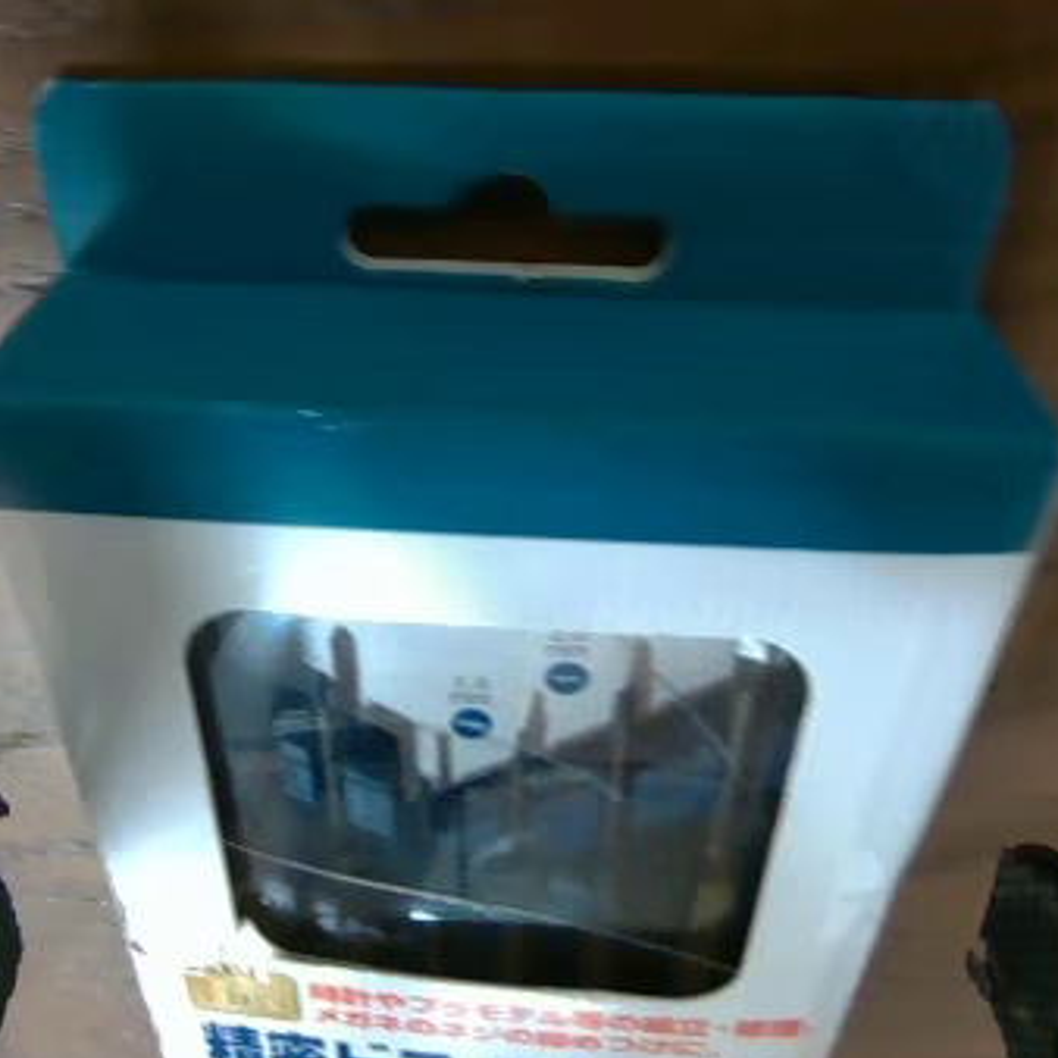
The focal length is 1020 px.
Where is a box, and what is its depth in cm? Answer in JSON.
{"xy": [521, 549], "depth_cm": 7.2}
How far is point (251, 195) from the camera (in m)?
0.08
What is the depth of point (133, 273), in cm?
8.2
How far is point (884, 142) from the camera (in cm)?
7.5
